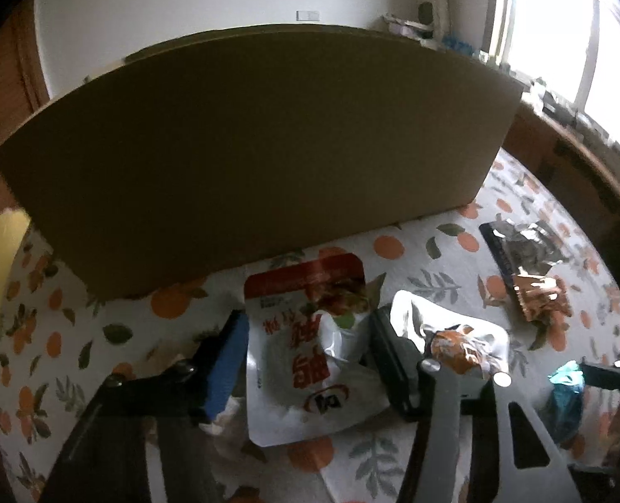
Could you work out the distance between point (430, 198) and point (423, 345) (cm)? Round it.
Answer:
10
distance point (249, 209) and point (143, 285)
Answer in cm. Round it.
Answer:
8
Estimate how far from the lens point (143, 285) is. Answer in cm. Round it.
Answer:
13
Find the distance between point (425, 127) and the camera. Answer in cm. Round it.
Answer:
11
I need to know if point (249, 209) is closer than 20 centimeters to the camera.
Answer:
yes
